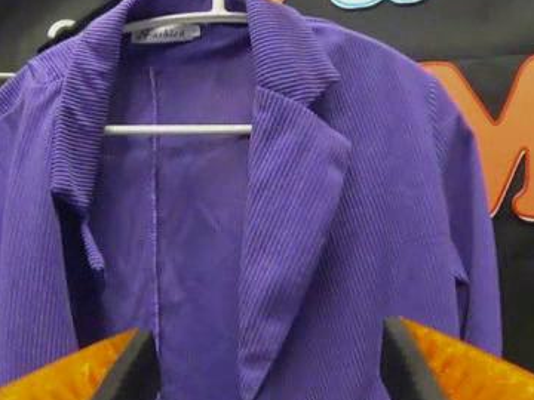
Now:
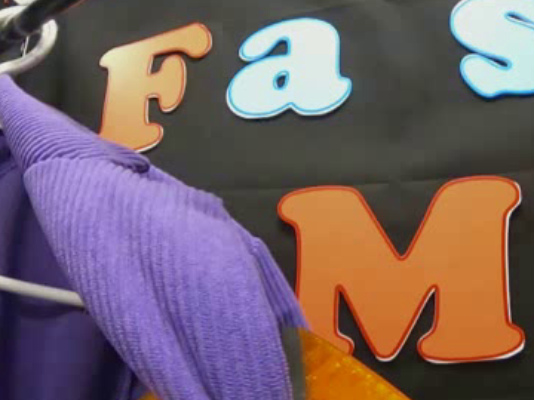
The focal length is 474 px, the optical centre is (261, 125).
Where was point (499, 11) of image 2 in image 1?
out of view
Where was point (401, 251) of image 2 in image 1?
[494, 117]
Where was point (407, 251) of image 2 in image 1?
[499, 117]
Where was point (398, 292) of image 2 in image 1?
[494, 153]
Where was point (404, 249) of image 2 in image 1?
[496, 115]
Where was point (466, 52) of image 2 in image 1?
out of view
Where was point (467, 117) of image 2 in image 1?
out of view
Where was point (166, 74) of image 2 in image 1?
out of view
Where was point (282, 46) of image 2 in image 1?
out of view
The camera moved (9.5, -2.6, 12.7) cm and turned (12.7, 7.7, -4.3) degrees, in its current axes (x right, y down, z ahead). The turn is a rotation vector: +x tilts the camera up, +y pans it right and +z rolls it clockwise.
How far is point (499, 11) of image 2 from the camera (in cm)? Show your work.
In image 1: out of view, so can't triangulate
Estimated depth ≈ 80.8 cm
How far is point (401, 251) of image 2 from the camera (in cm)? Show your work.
In image 1: (494, 117)
Lens distortion: too large to triangulate
Estimated depth ≈ 69.7 cm
